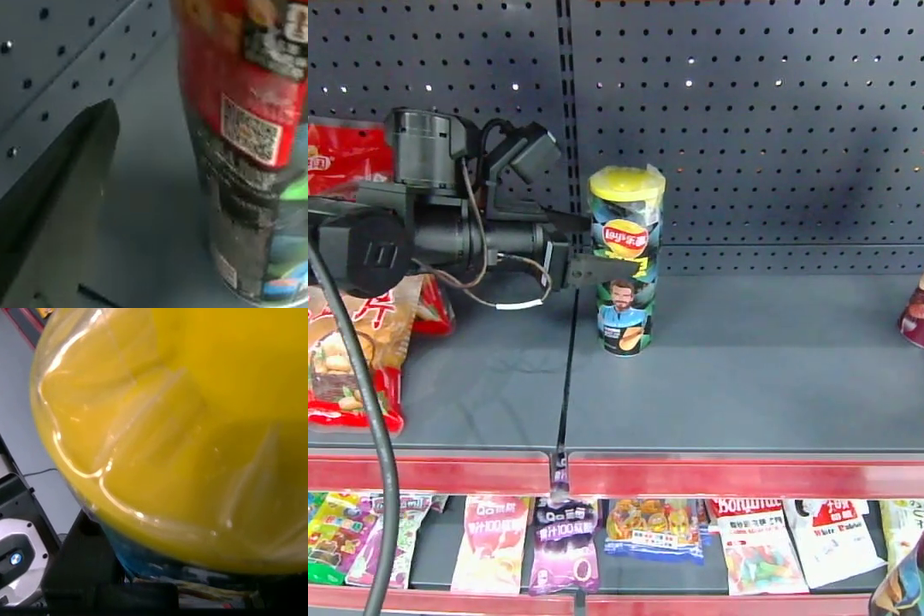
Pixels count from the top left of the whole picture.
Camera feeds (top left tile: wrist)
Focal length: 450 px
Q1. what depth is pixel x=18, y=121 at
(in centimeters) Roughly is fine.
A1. 25

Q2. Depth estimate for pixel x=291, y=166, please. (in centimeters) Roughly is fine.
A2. 11

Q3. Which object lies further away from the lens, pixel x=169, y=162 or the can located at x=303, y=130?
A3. pixel x=169, y=162

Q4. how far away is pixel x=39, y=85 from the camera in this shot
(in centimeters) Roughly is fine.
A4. 25

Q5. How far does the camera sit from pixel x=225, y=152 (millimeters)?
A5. 114

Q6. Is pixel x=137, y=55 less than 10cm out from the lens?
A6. no

